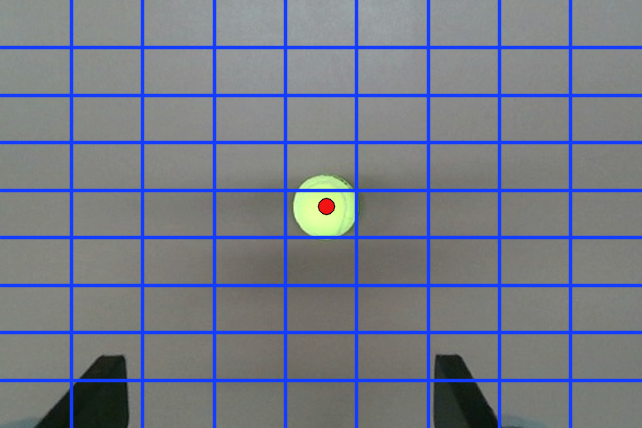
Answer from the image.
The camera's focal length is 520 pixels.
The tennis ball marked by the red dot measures 64 millimeters across.
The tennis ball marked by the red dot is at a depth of 486 millimeters.
